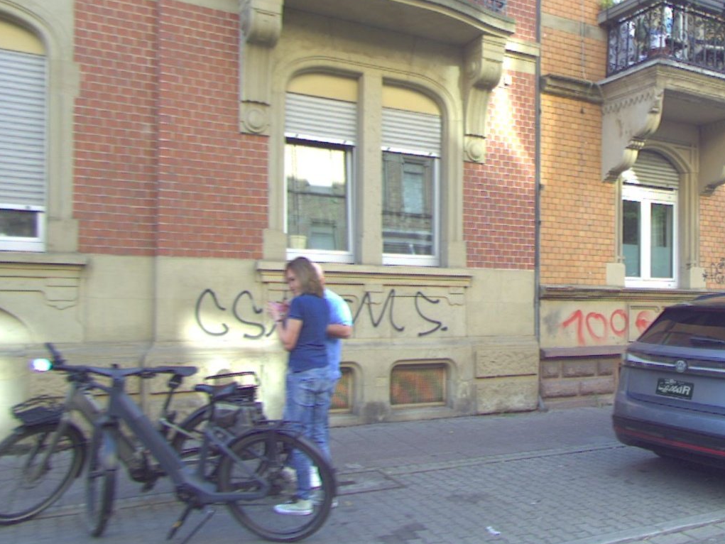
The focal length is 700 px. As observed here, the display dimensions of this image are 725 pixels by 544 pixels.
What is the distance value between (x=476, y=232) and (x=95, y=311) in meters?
4.27

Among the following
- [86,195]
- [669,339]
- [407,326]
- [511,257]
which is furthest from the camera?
[511,257]

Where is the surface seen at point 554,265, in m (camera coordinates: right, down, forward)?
(2.54, -0.08, 8.97)

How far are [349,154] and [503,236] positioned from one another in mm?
2143

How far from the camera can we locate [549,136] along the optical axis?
902 cm

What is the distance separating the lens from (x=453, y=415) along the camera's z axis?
804 centimetres

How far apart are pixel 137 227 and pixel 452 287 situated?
3.48 m

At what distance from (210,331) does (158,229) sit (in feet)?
3.52

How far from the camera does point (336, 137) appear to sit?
26.3ft

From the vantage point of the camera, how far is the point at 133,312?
280 inches

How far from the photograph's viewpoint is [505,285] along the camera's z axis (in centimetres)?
863

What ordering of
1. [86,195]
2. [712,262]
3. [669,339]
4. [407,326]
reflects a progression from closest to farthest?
[669,339]
[86,195]
[407,326]
[712,262]

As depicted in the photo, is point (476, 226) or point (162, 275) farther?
point (476, 226)

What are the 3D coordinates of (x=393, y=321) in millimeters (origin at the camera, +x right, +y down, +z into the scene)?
(377, 543, 8007)

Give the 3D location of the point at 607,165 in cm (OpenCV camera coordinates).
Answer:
(336, -141, 928)

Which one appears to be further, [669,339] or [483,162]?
[483,162]

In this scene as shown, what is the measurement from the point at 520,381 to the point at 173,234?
14.3 ft

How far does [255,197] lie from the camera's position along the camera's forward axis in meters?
7.46

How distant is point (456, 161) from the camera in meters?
8.45

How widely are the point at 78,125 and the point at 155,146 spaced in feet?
2.22

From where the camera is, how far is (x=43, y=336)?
677 cm

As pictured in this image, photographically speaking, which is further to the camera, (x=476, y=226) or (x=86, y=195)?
(x=476, y=226)

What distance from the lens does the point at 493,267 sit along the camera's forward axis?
854 cm
